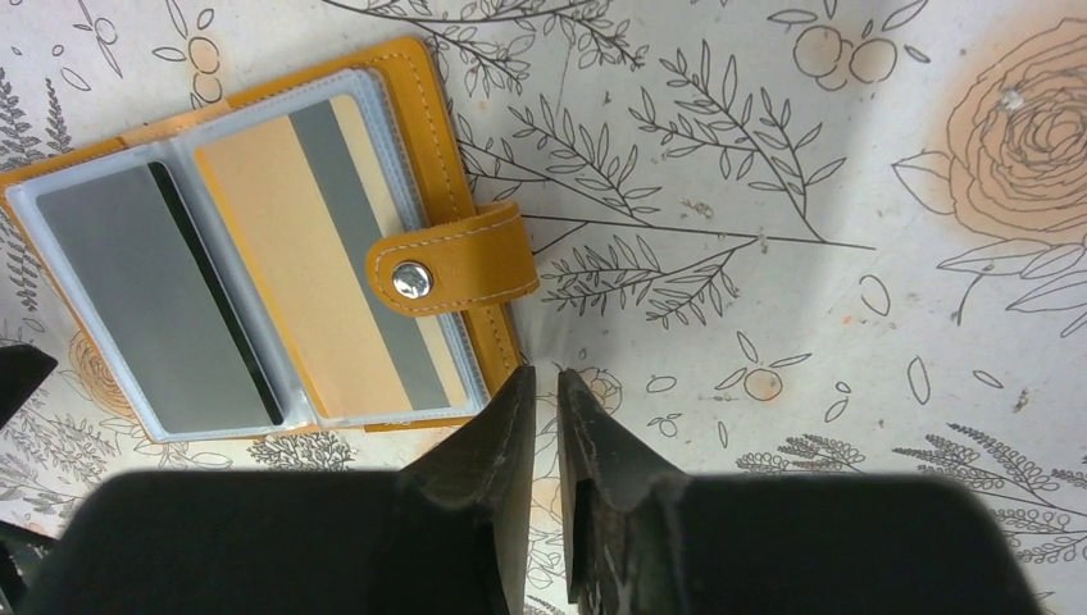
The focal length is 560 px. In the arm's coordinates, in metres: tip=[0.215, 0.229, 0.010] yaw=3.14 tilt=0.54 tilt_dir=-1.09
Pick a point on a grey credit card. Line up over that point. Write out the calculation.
Grey credit card: pixel (118, 223)
Where the gripper would land: (552, 370)
Offset right in the picture ~ -0.127 m
Offset up in the picture ~ 0.038 m
Picture right, in the arm's axes = (cos(yaw), sin(yaw)) = (cos(3.14), sin(3.14)) = (-1.000, 0.002)
Picture up, in the arm's axes = (-sin(yaw), cos(yaw)) = (-0.002, -1.000)
Move = offset right * picture right + offset up * picture up = -0.127 * (-1.000, 0.002) + 0.038 * (-0.002, -1.000) = (0.127, -0.038) m
Target = tip + move = (0.215, 0.229) + (0.127, -0.038) = (0.342, 0.191) m
Length of the move = sqrt(0.127**2 + (-0.038)**2) = 0.133 m
Lined up before the move (within 0.02 m)? 0.133 >= 0.02, so no
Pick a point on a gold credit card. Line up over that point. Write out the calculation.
Gold credit card: pixel (292, 173)
Where the gripper would land: (552, 370)
Offset right in the picture ~ -0.064 m
Offset up in the picture ~ 0.054 m
Picture right, in the arm's axes = (cos(yaw), sin(yaw)) = (cos(3.14), sin(3.14)) = (-1.000, 0.002)
Picture up, in the arm's axes = (-sin(yaw), cos(yaw)) = (-0.002, -1.000)
Move = offset right * picture right + offset up * picture up = -0.064 * (-1.000, 0.002) + 0.054 * (-0.002, -1.000) = (0.064, -0.054) m
Target = tip + move = (0.215, 0.229) + (0.064, -0.054) = (0.279, 0.175) m
Length of the move = sqrt(0.064**2 + (-0.054)**2) = 0.084 m
Lined up before the move (within 0.02 m)? 0.084 >= 0.02, so no
